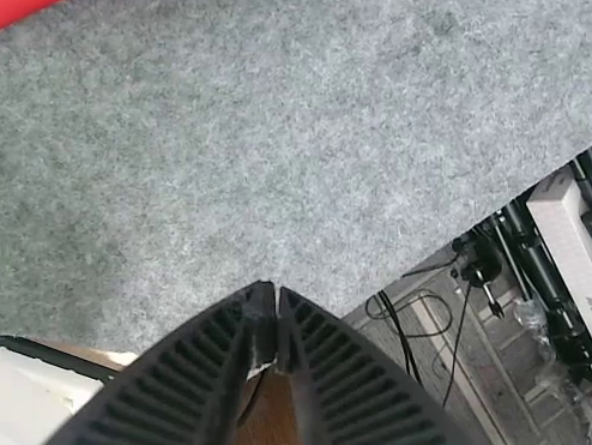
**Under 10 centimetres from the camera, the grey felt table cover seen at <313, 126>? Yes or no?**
No

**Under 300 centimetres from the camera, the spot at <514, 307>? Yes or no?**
Yes

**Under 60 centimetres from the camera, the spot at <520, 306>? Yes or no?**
No

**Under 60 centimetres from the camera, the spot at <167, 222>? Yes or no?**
Yes

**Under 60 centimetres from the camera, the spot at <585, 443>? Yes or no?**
No

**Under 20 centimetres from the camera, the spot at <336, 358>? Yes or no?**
Yes

